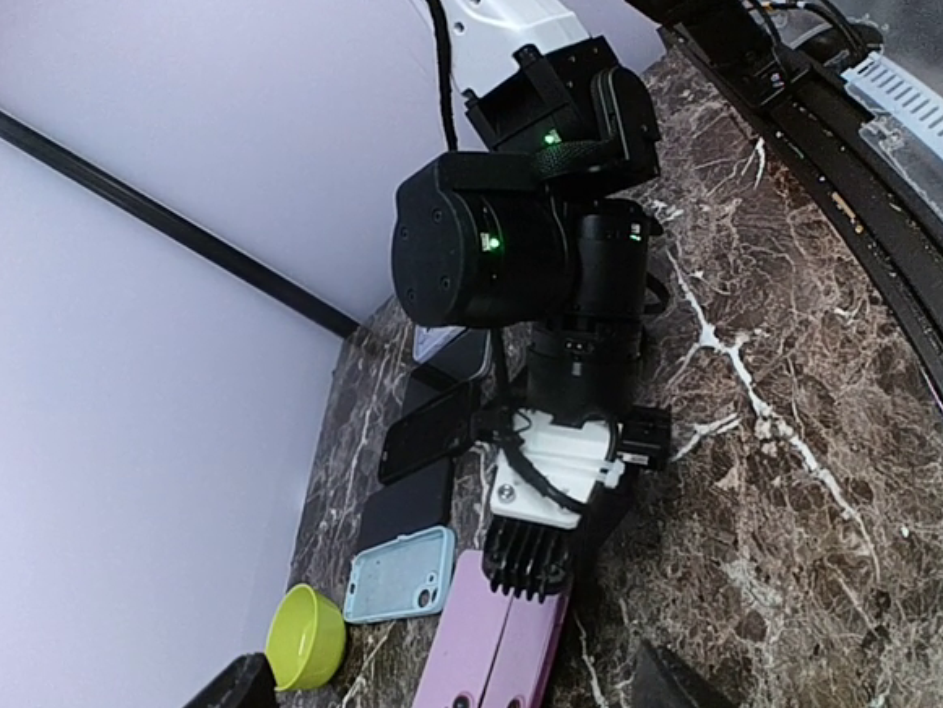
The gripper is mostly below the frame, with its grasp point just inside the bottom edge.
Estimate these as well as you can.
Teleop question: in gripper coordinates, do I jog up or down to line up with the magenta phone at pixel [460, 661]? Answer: down
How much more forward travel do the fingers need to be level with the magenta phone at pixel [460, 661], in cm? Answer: 19.5
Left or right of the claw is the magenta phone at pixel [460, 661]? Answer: right
